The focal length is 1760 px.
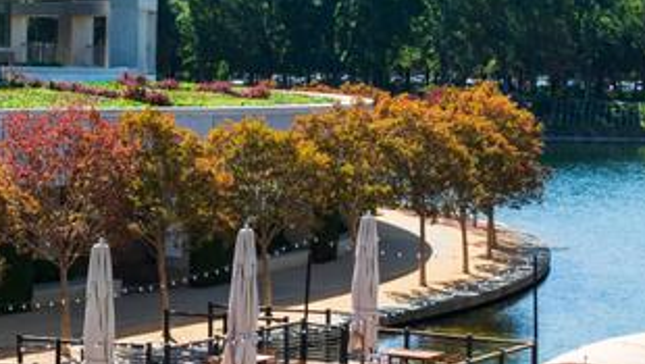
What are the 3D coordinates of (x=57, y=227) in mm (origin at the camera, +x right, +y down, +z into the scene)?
(-5946, 1025, 39191)

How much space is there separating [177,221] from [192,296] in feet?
26.0

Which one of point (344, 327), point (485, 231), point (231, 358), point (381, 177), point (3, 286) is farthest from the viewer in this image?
point (485, 231)

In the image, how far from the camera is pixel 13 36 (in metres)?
75.2

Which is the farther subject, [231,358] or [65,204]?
[65,204]

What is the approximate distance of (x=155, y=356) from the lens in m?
36.3

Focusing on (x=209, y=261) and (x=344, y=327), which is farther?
(x=209, y=261)

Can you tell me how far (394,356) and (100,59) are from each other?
4575 cm

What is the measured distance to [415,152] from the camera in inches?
2189

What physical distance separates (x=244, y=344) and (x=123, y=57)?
48571 millimetres

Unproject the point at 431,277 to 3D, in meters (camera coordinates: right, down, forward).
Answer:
(3.43, 3.01, 55.60)

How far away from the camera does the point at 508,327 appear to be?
49840 mm

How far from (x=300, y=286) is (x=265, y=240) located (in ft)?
19.7

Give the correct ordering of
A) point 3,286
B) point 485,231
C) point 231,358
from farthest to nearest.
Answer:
point 485,231 > point 3,286 > point 231,358

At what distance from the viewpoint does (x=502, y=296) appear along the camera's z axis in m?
54.4

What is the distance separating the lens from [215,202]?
1692 inches

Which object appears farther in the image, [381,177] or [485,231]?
[485,231]

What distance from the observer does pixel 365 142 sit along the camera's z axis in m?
52.6

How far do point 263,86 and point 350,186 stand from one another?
25.1 meters

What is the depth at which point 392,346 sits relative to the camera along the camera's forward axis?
42.7 metres

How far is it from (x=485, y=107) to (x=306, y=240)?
13.5 m

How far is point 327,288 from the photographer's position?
172 ft

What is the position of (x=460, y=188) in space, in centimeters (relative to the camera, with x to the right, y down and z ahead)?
(445, 20, 5715)
